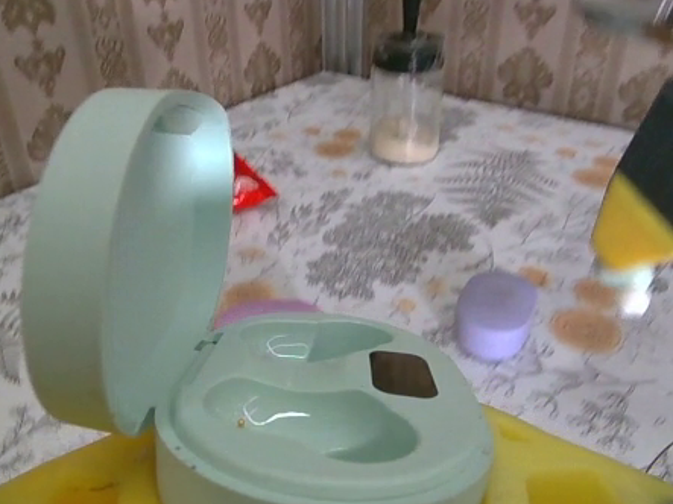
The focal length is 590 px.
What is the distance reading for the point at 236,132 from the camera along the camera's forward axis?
0.617 m

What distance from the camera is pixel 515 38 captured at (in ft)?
2.271

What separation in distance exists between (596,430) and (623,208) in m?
0.128

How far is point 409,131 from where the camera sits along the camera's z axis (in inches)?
20.80

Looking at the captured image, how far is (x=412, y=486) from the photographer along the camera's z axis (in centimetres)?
5.6

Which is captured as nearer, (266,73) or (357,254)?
(357,254)

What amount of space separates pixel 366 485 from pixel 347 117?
62.1 centimetres

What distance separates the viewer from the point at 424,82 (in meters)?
0.505

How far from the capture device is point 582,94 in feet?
2.220

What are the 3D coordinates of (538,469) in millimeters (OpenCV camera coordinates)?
(23, 25, 70)

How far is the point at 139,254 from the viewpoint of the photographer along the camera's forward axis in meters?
0.075

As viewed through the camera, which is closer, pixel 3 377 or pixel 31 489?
pixel 31 489

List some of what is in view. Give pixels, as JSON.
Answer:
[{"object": "mint-green charging case", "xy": [327, 445]}]

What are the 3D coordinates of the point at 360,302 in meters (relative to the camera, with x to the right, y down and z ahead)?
(0.015, 0.031, 0.372)

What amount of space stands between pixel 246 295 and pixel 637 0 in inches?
10.34

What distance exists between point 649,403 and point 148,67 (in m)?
0.525

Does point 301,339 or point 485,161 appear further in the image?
point 485,161

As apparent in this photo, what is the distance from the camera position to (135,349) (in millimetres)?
72
